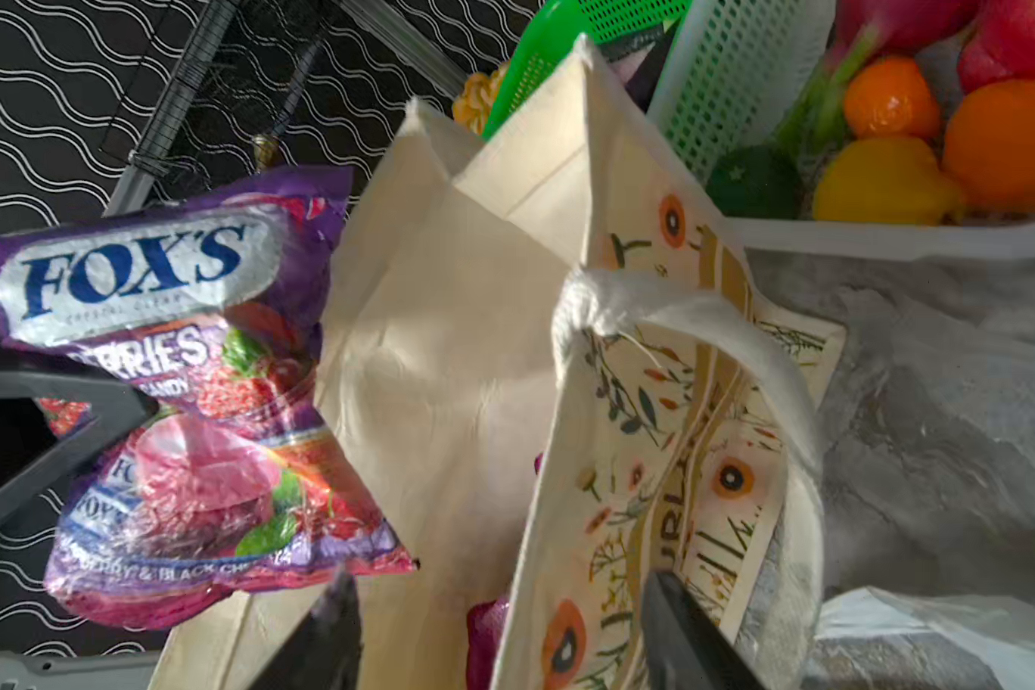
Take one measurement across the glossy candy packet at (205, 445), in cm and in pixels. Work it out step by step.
Physical size: about 12.5 cm
Edges: (151, 208), (239, 589)
Apparent size = sqrt((239 - 151)^2 + (589 - 208)^2) = 391 px
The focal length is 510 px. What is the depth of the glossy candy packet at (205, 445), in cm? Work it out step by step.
Distance from the camera = focal length * physical size / apparent size = 510 * 12.5 / 391 = 16.3 cm
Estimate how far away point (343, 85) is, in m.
0.791
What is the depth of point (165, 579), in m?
0.175
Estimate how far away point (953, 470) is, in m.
0.282
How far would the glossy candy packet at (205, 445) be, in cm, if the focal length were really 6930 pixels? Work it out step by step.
Distance from the camera = focal length * physical size / apparent size = 6930 * 12.5 / 391 = 221.5 cm
